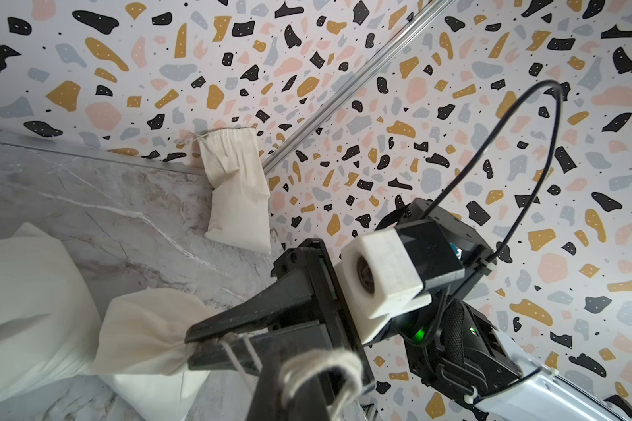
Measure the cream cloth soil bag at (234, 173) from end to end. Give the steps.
True size: about 27.6 cm
Endpoints: (231, 128), (239, 247)
Size in pixels = sqrt((239 - 231)^2 + (247 - 128)^2) = 119 px
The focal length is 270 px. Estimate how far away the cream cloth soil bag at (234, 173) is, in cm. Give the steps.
Distance = focal length * true size / size in pixels = 270 * 27.6 / 119 = 62.6 cm
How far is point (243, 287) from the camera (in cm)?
60.0
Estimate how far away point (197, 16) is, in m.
0.420
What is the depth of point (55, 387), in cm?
29.3
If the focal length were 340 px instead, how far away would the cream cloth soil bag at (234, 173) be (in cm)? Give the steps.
Distance = focal length * true size / size in pixels = 340 * 27.6 / 119 = 78.9 cm
